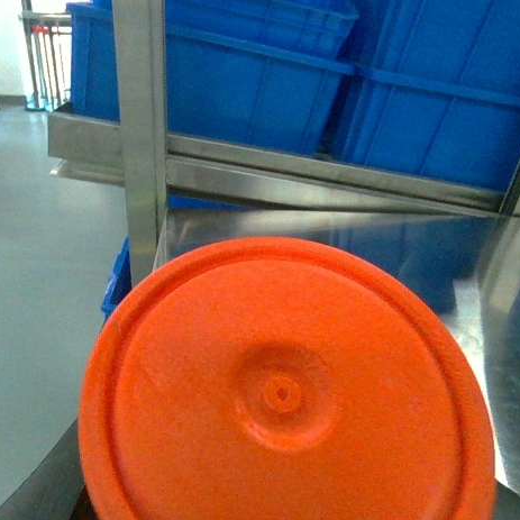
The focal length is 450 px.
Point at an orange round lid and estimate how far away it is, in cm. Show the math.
Location: (276, 392)
Opposite edges: (83, 388), (479, 388)
Span in pixels = 479 − 83 = 396 px
Physical span ≈ 5.6 cm
Distance = focal length × physical span / span in pixels = 450 × 5.6 / 396 = 6.4 cm
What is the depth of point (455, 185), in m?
0.766
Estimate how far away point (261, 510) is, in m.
0.062
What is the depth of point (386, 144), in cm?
76.4
